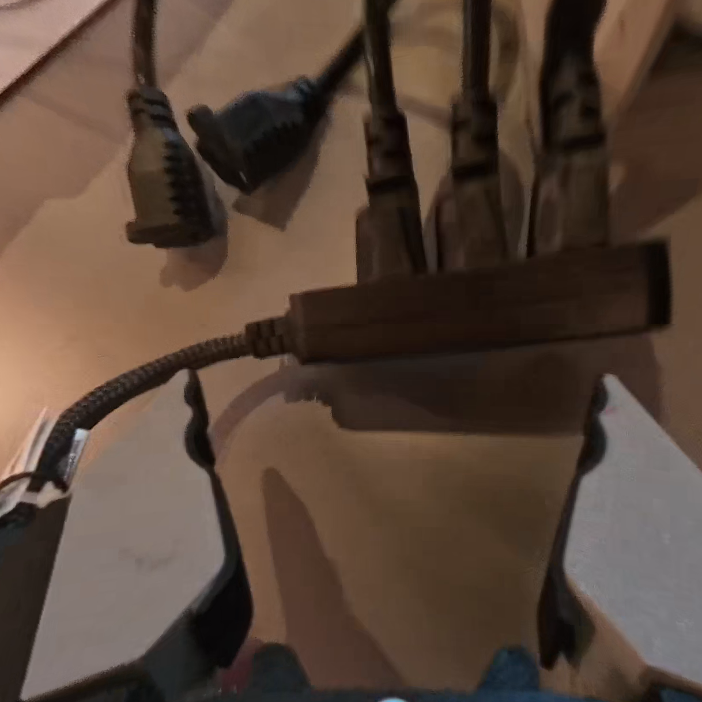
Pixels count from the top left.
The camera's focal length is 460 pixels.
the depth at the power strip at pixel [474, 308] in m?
That's 0.138 m.
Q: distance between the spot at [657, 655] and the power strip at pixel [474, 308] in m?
It's about 0.100 m.
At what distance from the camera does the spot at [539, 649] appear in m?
About 0.131 m.
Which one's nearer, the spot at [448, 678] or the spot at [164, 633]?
It looks like the spot at [164, 633] is nearer.
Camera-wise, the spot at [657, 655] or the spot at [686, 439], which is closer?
The spot at [657, 655] is in front.
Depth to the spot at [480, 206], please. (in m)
0.145 m from the camera.
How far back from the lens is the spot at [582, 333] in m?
Roughly 0.127 m from the viewpoint.
